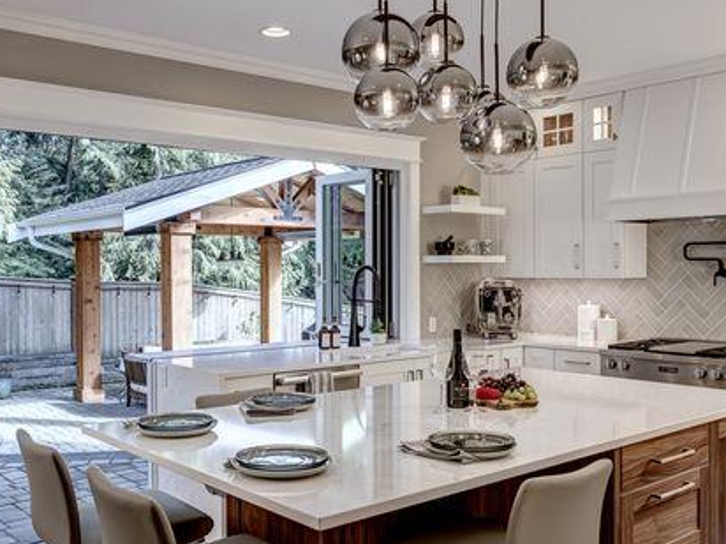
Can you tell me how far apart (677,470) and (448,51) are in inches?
65.8

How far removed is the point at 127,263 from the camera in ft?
38.1

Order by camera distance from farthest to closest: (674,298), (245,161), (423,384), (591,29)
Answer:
(245,161)
(674,298)
(591,29)
(423,384)

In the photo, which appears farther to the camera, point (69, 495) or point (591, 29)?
point (591, 29)

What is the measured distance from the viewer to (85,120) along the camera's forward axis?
13.0 feet

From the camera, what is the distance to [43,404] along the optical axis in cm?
854

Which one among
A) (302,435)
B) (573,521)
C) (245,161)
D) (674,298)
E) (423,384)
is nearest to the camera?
(573,521)

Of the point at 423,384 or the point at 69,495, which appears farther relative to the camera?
the point at 423,384

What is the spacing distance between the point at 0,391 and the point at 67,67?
645cm

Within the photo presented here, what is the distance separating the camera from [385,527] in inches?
90.8

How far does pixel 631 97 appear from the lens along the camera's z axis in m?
5.26

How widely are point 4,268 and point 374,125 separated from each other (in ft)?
32.8

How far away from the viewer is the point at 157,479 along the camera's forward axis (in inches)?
170

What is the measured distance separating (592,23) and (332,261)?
3.22 m

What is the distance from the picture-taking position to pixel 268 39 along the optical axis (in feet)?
13.9

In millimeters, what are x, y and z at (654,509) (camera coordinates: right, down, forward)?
(977, 799, 2595)

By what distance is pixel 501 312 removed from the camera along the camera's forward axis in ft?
18.9

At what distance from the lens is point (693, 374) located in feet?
14.9

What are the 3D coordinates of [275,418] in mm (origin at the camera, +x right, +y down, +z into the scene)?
(-311, 520, 2703)

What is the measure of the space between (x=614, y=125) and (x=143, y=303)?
21.5ft

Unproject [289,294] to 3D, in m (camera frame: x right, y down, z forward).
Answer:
(-1.25, 0.39, 12.97)

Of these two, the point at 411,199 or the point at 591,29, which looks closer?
the point at 591,29

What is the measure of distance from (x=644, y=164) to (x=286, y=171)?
3.63 meters
